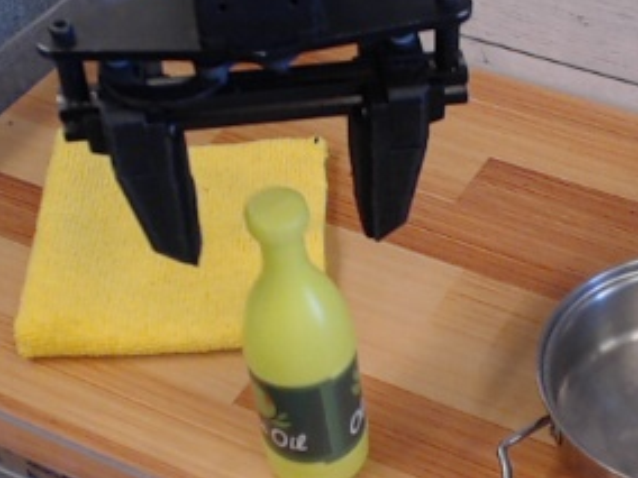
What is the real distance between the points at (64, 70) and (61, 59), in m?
0.007
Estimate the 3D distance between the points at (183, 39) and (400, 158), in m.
0.062
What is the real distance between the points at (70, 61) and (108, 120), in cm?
1.6
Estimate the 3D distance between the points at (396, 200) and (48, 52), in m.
0.094
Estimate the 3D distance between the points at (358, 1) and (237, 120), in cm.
4.2
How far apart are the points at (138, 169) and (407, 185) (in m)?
0.068
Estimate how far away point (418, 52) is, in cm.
33.4
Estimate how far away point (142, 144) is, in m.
0.326
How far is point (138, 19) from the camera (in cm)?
32.3
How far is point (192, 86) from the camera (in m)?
0.335
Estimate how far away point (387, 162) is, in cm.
34.5
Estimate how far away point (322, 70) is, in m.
0.340
